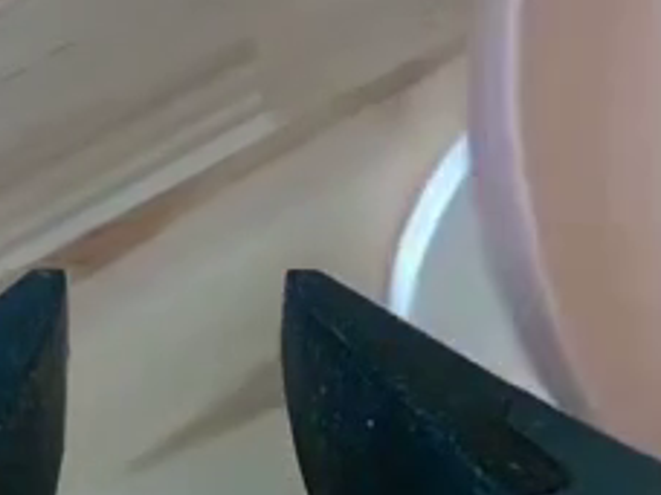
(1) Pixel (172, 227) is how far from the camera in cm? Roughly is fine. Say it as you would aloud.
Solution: thirty-three centimetres
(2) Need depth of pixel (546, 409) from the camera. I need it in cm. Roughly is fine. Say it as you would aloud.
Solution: eight centimetres
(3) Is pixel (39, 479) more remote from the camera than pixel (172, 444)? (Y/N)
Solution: N
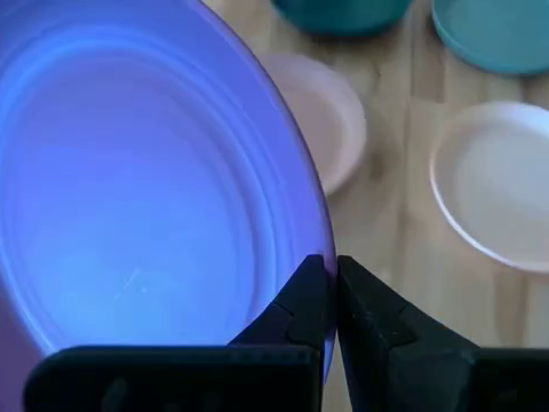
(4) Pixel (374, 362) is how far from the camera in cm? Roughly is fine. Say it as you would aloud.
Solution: seven centimetres
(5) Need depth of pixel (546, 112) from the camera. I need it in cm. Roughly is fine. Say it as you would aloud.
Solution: thirty-eight centimetres
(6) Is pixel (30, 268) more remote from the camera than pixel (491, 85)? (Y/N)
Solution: N
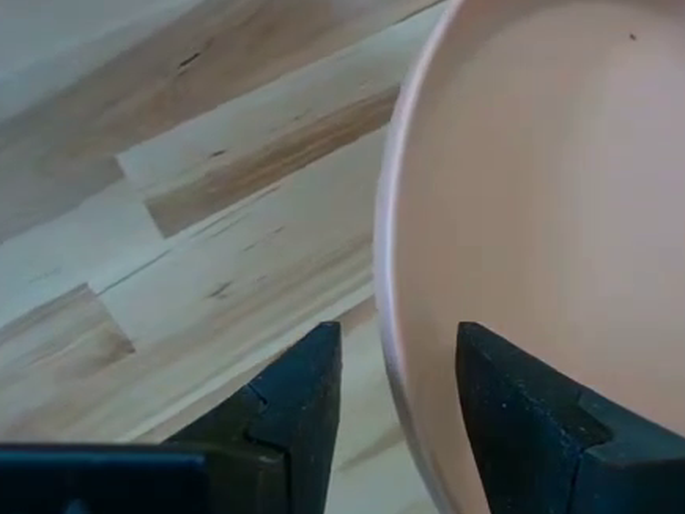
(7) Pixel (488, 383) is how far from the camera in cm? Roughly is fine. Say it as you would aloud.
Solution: eight centimetres
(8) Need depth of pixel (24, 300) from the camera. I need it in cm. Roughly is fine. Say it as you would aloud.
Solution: twenty-three centimetres
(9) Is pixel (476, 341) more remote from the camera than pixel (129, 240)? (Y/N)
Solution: N
